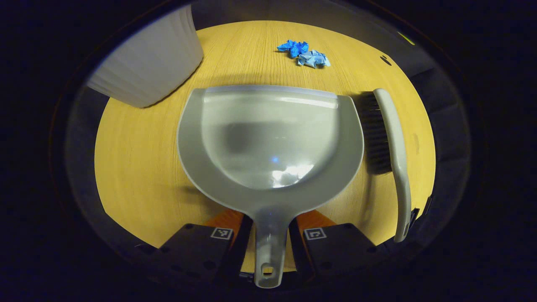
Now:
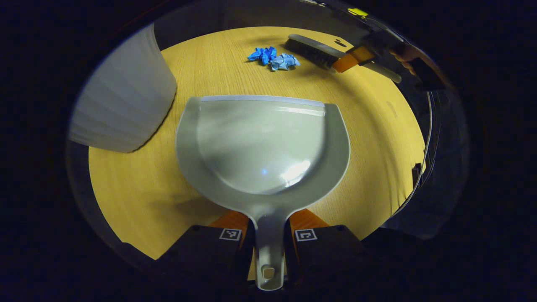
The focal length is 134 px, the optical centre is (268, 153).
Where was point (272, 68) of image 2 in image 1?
[298, 63]
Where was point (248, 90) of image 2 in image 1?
[264, 77]
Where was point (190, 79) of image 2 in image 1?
[217, 57]
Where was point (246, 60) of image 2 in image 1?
[276, 50]
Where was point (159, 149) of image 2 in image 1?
[166, 112]
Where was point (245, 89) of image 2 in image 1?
[262, 76]
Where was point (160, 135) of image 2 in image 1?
[171, 100]
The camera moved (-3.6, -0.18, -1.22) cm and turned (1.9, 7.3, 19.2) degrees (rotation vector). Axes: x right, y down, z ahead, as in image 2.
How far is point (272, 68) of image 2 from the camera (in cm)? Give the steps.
In image 1: (298, 63)
Lens distortion: too large to triangulate
Depth by eye ≈ 18.2 cm
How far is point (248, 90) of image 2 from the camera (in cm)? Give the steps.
In image 1: (264, 77)
Lens distortion: too large to triangulate
Depth by eye ≈ 17.9 cm
